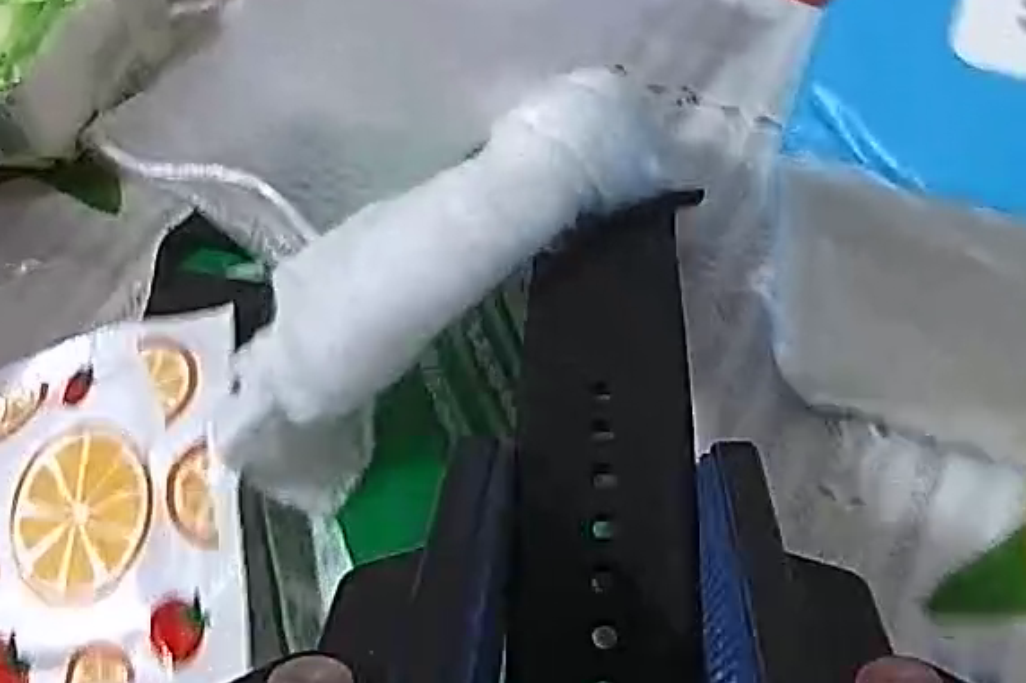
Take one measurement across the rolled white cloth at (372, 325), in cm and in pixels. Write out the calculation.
True span ≈ 7.9 cm
Endpoints: (226, 461), (634, 83)
Span in the image = √((634 − 226)² + (461 − 83)²) = 556 px
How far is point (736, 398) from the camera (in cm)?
16.5
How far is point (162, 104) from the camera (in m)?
0.22
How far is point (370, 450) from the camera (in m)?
0.15
